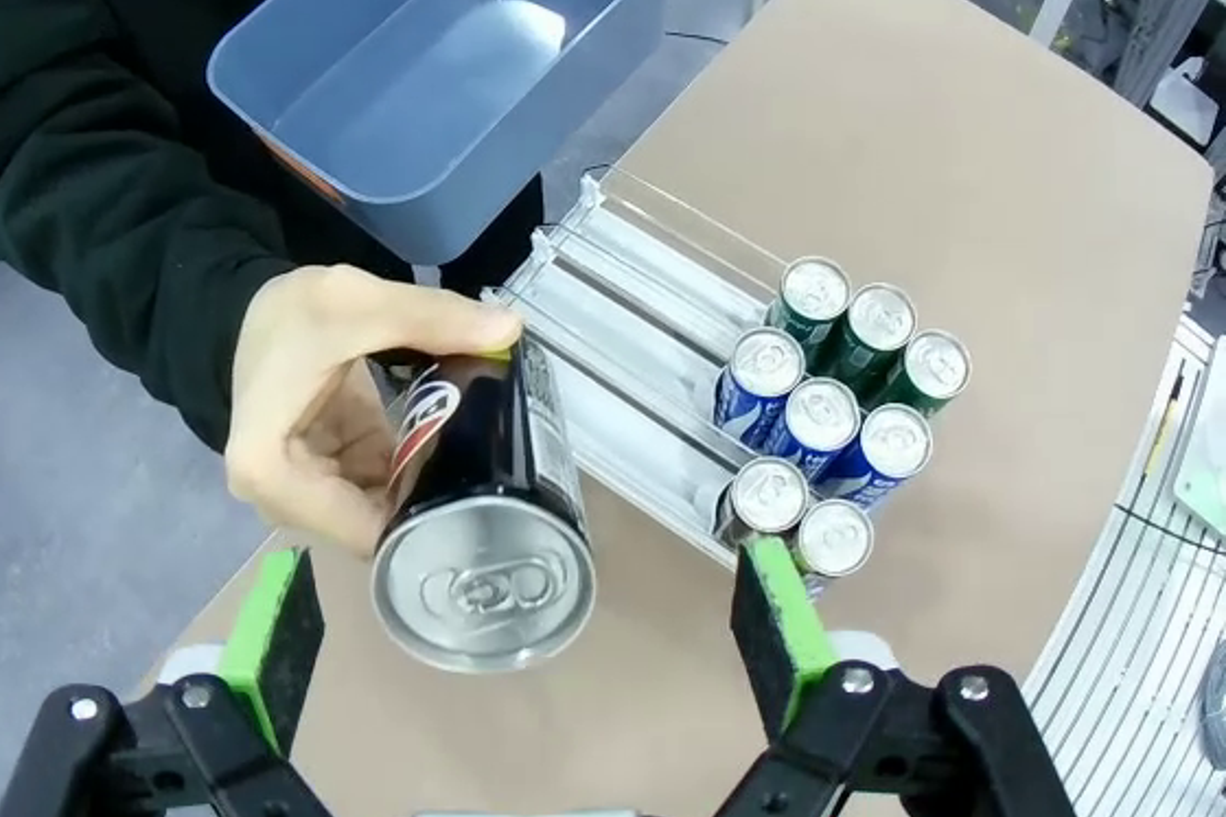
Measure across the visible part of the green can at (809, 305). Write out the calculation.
Real size ~ 4.8 cm
Opposite edges: (779, 288), (837, 320)
Size in the image = sqrt((837 - 779)**2 + (320 - 288)**2) = 66 px
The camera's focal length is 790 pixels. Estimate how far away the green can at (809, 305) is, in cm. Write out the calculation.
Depth = focal length * real size / size in the image = 790 * 4.8 / 66 = 57.5 cm
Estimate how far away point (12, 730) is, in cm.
135.9
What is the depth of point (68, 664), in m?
1.440
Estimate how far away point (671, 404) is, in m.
0.661
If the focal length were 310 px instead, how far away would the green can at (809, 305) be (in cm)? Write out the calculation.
Depth = focal length * real size / size in the image = 310 * 4.8 / 66 = 22.5 cm
